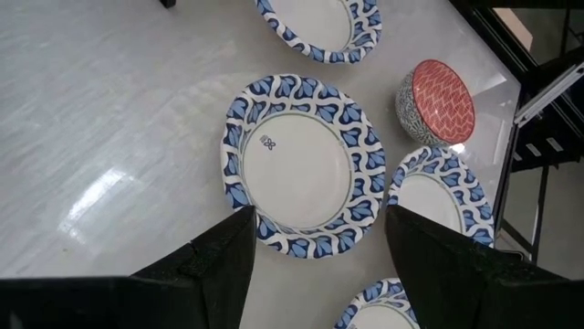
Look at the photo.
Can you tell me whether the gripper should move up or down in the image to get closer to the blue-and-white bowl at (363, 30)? up
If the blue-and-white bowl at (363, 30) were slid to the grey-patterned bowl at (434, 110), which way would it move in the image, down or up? down
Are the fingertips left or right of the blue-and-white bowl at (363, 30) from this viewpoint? left
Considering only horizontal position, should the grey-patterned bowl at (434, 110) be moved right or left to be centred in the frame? left
